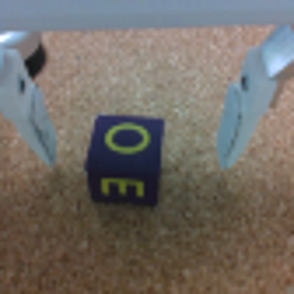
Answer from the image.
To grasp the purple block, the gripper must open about 0.034 m.
